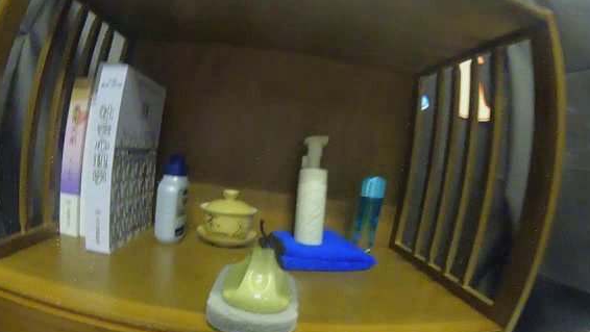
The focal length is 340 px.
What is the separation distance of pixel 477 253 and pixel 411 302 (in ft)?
0.358

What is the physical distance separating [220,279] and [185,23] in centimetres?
42.3

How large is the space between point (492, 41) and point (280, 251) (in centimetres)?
42.3

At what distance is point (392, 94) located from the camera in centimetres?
59.8

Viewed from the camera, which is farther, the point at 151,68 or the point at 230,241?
the point at 151,68

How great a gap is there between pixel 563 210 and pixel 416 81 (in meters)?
0.684

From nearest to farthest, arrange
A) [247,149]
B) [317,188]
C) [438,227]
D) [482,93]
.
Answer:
[482,93], [438,227], [317,188], [247,149]

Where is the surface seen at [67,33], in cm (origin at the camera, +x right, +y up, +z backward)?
(-28.7, 21.0, -33.9)

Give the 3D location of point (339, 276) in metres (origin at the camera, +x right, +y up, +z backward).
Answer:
(0.056, -0.153, -0.393)

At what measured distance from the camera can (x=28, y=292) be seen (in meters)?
0.206

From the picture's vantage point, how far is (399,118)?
0.600m

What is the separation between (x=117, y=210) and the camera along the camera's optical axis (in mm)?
363

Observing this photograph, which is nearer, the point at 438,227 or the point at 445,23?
the point at 445,23

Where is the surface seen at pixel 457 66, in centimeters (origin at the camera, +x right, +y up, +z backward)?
(24.8, 18.2, -46.3)

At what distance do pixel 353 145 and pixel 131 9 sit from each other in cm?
43.9

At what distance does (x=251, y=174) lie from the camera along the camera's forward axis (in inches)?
22.59

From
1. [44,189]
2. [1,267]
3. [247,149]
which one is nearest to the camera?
[1,267]

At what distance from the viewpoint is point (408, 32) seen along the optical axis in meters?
0.413

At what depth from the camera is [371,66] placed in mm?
587

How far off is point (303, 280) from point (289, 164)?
26.3 centimetres

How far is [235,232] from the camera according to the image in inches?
17.72

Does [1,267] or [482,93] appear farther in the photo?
[482,93]

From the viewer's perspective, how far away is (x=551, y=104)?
262 mm
